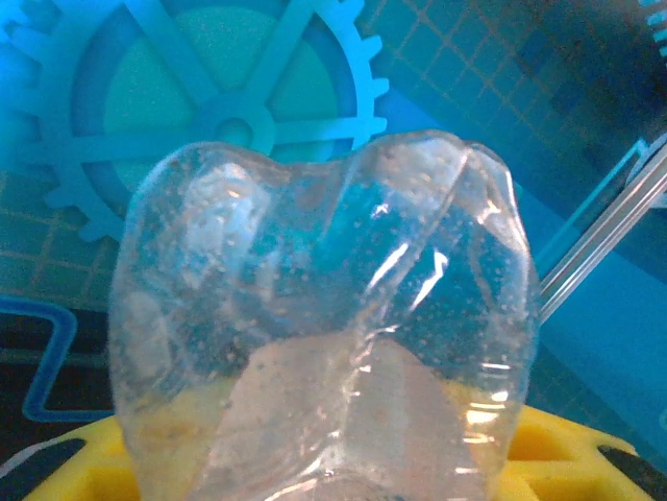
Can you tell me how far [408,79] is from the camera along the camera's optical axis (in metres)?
0.371

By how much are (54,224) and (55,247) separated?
2.1 centimetres

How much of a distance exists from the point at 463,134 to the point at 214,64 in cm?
27.0

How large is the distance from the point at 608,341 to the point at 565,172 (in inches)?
11.04

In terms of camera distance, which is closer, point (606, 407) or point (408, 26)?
point (408, 26)

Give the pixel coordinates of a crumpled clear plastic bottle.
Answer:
(323,344)

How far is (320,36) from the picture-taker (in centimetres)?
31.4

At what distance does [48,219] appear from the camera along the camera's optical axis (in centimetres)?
30.2

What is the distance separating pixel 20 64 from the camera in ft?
0.805

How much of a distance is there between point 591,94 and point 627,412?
1.493 ft

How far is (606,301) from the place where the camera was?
2.107 ft

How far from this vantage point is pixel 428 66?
14.63 inches

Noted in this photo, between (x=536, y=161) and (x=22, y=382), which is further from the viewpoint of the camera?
(x=536, y=161)

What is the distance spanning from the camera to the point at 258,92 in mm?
317

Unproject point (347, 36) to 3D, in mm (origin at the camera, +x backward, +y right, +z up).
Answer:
(-323, 11, 171)

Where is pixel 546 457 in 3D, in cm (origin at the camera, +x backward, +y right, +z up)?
(-6.1, 3.2, -3.1)

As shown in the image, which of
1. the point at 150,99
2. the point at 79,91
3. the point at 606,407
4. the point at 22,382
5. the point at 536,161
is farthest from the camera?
the point at 606,407

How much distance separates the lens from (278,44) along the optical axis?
0.304 m
